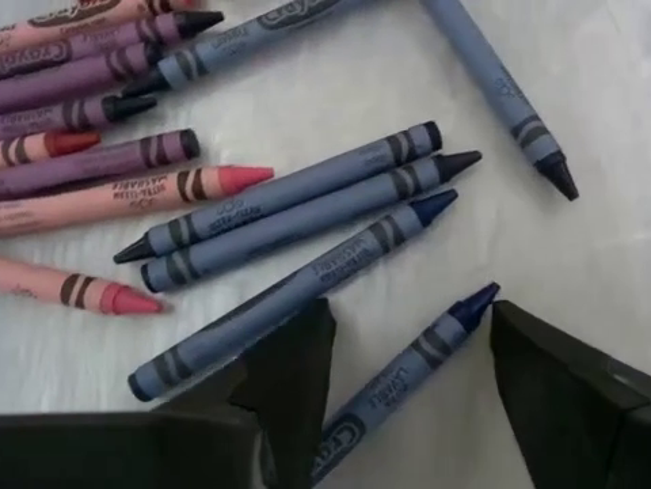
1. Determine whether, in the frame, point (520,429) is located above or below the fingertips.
Below
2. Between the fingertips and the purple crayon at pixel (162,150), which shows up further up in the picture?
The purple crayon at pixel (162,150)
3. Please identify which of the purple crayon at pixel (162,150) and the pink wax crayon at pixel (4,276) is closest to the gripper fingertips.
The purple crayon
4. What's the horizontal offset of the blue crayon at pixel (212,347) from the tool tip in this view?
Left 45 mm
